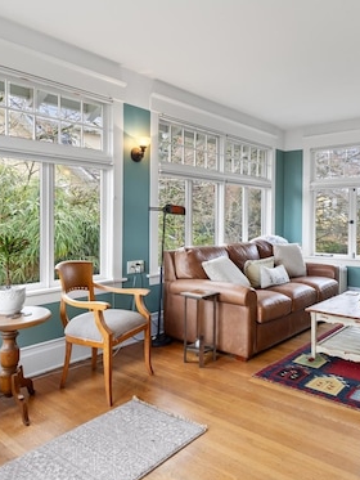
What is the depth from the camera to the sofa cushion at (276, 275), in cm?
434.4
